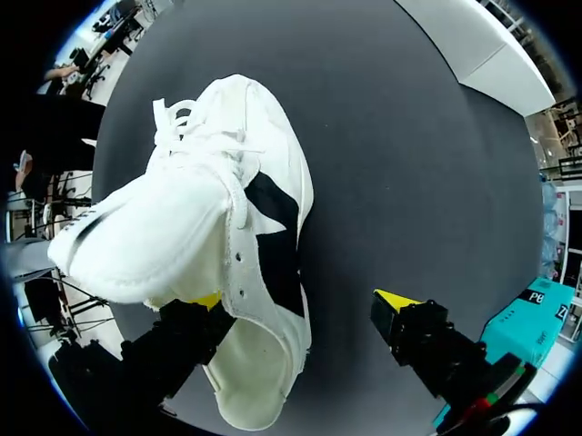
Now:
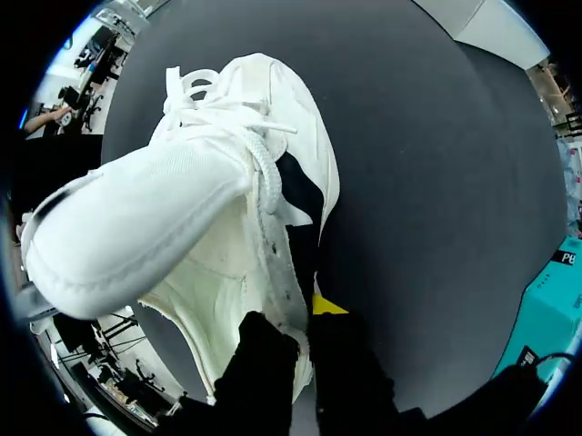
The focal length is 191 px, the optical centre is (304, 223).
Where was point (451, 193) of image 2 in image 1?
[425, 229]
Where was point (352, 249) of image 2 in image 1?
[328, 267]
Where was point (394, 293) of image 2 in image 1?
[360, 311]
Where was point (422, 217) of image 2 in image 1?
[395, 247]
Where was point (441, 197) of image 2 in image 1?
[415, 232]
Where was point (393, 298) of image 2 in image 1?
[359, 315]
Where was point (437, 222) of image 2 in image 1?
[409, 253]
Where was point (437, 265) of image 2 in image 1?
[403, 291]
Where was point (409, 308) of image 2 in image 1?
[373, 326]
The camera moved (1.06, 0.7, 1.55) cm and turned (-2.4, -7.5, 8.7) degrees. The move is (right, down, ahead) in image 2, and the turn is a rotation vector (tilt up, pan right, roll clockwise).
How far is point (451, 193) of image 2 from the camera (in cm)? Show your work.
Same point in image 1: (425, 229)
Lens distortion: too large to triangulate
Estimated depth ≈ 14.3 cm
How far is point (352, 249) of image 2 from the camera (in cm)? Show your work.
Same point in image 1: (328, 267)
Lens distortion: small
With the camera's turn undone = (328, 267) rotated by (2.4, 7.5, -8.7) degrees = (360, 254)
Disparity in x = 360 − 352 = 8 px, too small to triangulate
Estimated depth ≈ 16.3 cm
